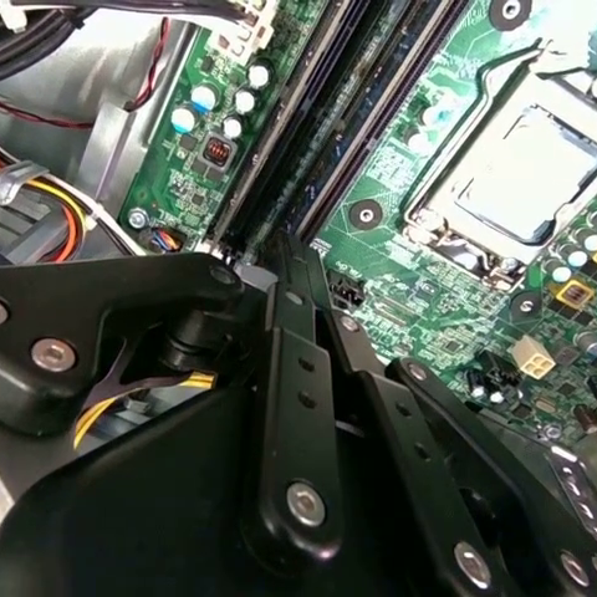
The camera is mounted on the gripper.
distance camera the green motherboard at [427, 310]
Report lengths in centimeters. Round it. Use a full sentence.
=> The estimated depth of the green motherboard at [427, 310] from the camera is 20 centimeters.
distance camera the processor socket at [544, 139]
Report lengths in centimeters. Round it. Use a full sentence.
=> The estimated depth of the processor socket at [544, 139] from the camera is 16 centimeters.
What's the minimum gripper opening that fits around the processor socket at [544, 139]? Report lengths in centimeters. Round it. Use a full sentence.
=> The width across the processor socket at [544, 139] works out to 5 centimeters.
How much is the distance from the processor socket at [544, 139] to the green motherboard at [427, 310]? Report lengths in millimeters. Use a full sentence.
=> The estimated distance from the green motherboard at [427, 310] to the processor socket at [544, 139] is 74 millimeters.
